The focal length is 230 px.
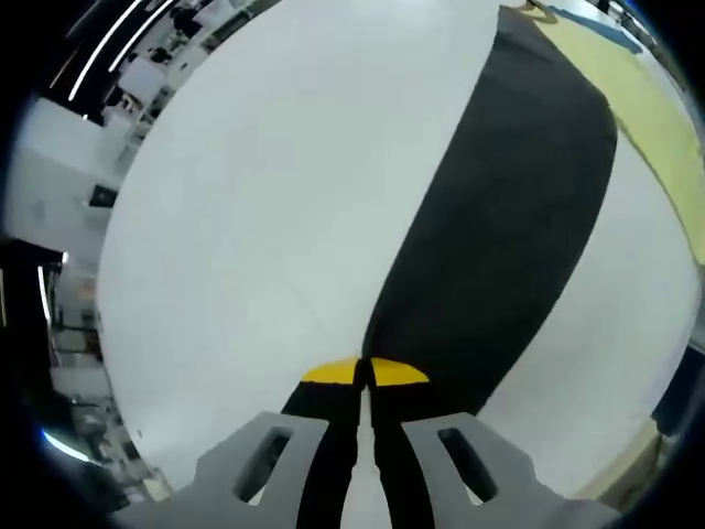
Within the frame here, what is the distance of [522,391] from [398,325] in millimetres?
93

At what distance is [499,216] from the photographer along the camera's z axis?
0.114 meters

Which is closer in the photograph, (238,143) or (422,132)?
(422,132)

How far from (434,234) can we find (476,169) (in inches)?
1.94

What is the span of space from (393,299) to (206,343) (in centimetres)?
19.1

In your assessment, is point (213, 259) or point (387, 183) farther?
point (213, 259)

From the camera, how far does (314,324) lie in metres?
0.149

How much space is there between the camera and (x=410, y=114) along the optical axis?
0.150m

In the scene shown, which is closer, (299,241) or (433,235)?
(433,235)

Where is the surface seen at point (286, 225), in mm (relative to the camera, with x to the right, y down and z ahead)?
(-56, -25, 168)

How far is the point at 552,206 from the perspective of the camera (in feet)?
0.339

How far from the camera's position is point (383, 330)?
12.9 cm

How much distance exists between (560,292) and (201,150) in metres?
0.409

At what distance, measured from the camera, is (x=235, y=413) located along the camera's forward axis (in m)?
0.163

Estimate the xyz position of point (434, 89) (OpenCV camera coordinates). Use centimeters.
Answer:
(5.9, -13.7, 14.6)

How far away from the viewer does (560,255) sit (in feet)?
0.327

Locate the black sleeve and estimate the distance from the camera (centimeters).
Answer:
[496,220], 11.5 centimeters

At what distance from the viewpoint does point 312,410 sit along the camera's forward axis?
6.3 centimetres
